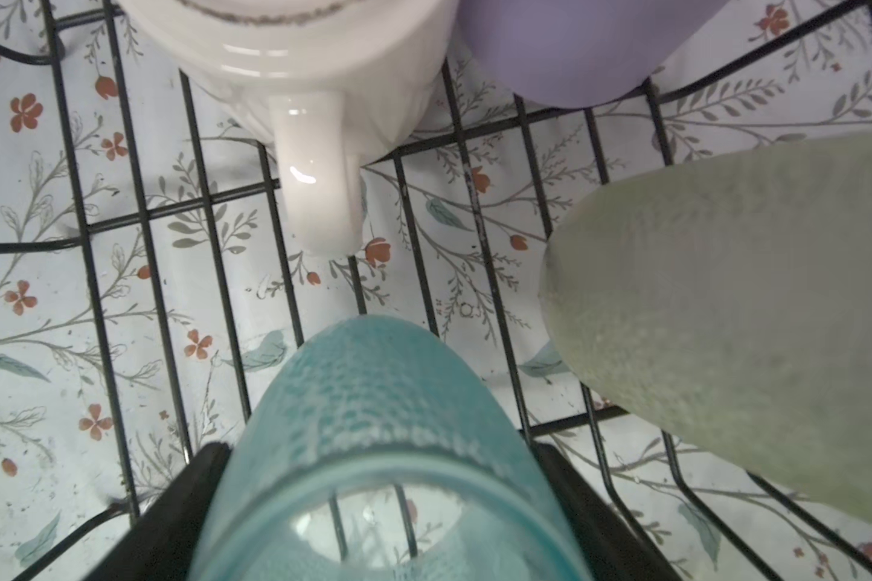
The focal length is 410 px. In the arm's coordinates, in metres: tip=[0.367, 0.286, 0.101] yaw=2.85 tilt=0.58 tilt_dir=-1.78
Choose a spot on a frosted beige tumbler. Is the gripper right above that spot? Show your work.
Frosted beige tumbler: at (746, 324)
Where the gripper would land: (386, 382)
Offset right in the picture ≈ 0.067 m
Offset up in the picture ≈ 0.033 m
Picture right, in the arm's axes = (cos(yaw), sin(yaw)) = (cos(2.85), sin(2.85)) = (-0.958, 0.287)
Picture up, in the arm's axes = (-sin(yaw), cos(yaw)) = (-0.287, -0.958)
Move = offset right × picture right + offset up × picture up = 0.067 × (-0.958, 0.287) + 0.033 × (-0.287, -0.958) = (-0.074, -0.012) m
Target = tip + move = (0.367, 0.286) + (-0.074, -0.012) = (0.293, 0.274) m
Distance to move = √((-0.074)² + (-0.012)²) = 0.075 m
Lined up (within 0.02 m)? 0.075 ≥ 0.02, so no
